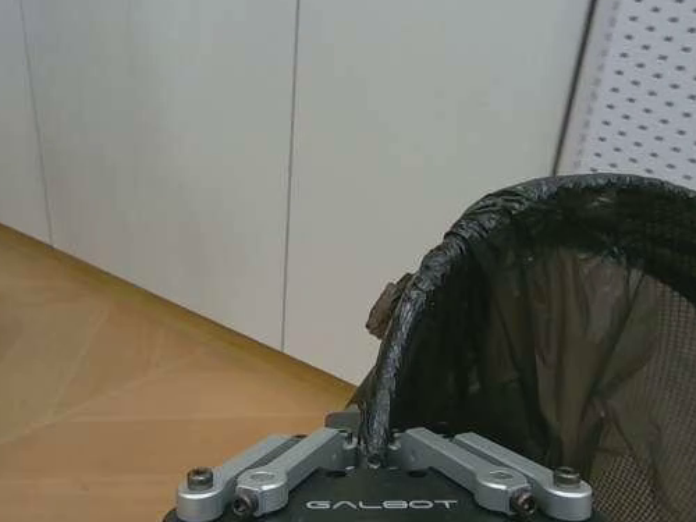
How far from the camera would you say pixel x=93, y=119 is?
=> Around 1112 millimeters.
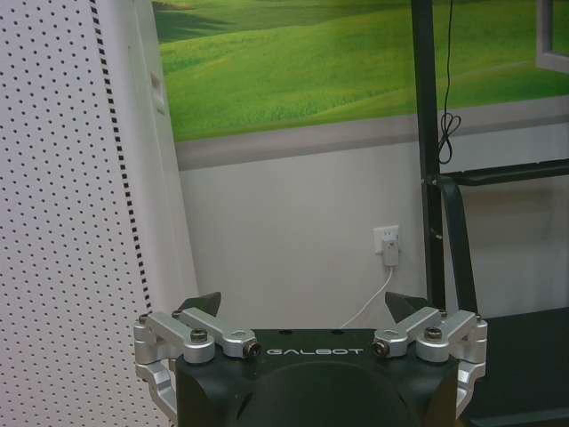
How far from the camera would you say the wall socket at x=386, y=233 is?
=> Around 1123 millimeters.
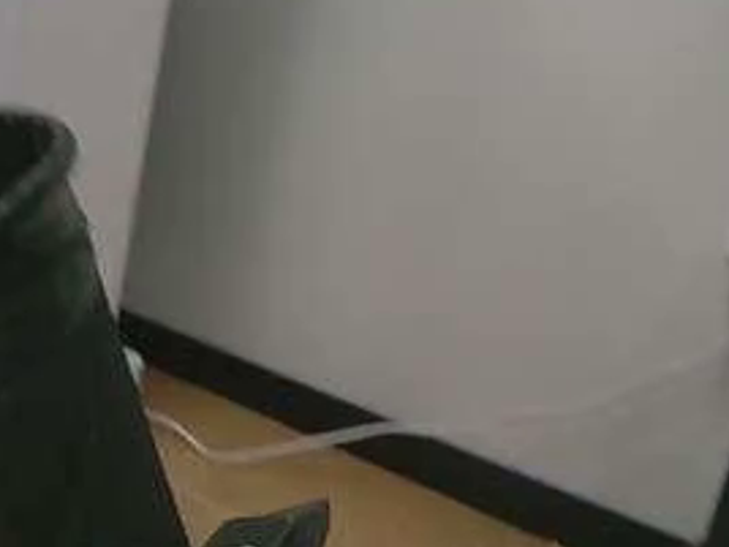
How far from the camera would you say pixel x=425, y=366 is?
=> Around 1220 millimeters.
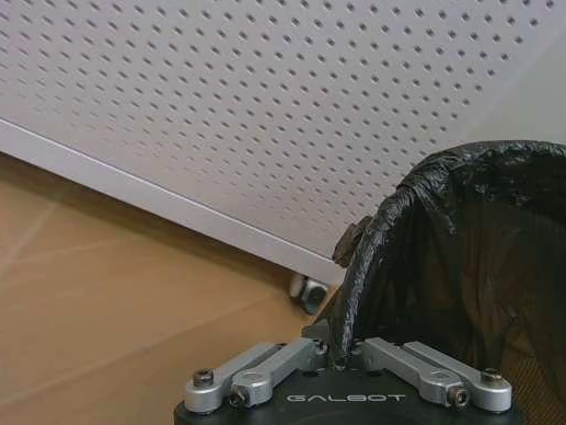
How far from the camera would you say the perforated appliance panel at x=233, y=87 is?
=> Around 503 millimeters.
